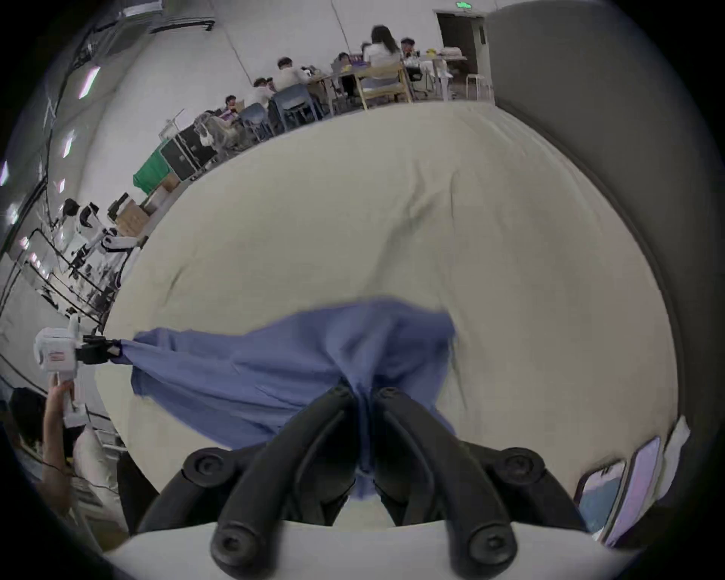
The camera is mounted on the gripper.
Input: Judging by depth only, is pixel (277, 310) nearer to the viewer than pixel (488, 351)?
1) No
2) Yes
Output: 1) No
Input: What's the front-to-back distance from pixel (485, 378) to pixel (428, 123), relative to the camera?
1) 2.7 inches
2) 4.8 inches
3) 14.2 inches
4) 8.2 inches
Output: 3) 14.2 inches
Input: How far is pixel (277, 310) located from pixel (542, 313)?
1) 1.6 inches
2) 3.2 inches
3) 6.6 inches
4) 13.4 inches
Output: 4) 13.4 inches
Input: I need to know which is nearer the camera, pixel (542, 313) or pixel (246, 145).
1) pixel (246, 145)
2) pixel (542, 313)
Output: 2) pixel (542, 313)
